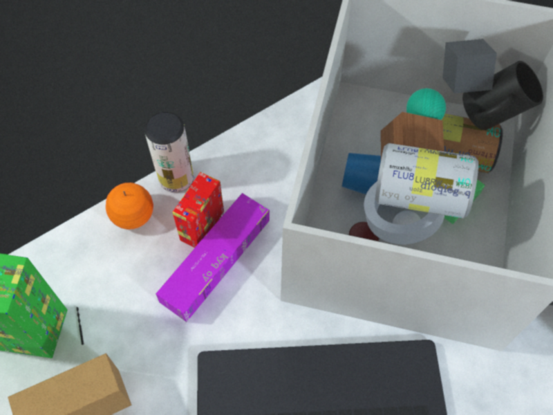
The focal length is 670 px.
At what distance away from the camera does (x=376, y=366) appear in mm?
866

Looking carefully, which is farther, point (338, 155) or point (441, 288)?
point (338, 155)

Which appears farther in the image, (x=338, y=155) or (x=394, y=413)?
(x=338, y=155)

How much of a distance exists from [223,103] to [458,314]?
1340mm

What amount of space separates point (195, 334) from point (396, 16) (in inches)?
20.58

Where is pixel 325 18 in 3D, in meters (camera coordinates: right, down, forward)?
(0.161, -0.616, 2.192)

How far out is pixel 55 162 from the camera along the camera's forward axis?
6.292ft

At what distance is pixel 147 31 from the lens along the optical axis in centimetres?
216.0

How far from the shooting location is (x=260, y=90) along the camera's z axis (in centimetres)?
204.6

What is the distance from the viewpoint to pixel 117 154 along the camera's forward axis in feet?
6.340

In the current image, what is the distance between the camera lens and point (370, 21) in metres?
0.972

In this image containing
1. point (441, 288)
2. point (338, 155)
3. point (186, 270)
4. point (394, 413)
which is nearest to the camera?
point (441, 288)

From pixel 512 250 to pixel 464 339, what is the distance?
0.455ft

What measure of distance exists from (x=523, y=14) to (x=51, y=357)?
2.525ft

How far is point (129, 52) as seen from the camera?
2118 mm

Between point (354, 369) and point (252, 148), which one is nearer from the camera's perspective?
point (354, 369)

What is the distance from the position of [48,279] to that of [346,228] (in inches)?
16.73

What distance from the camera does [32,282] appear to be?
0.786 m

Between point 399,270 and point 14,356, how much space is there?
1.683 ft

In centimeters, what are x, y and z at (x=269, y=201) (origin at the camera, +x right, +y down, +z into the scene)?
(-1.1, -0.9, 99.6)

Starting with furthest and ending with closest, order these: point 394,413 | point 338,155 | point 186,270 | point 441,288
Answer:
1. point 338,155
2. point 186,270
3. point 394,413
4. point 441,288

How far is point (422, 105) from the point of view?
87.0 cm

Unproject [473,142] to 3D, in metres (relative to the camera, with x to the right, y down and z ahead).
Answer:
(0.281, -0.092, 0.962)
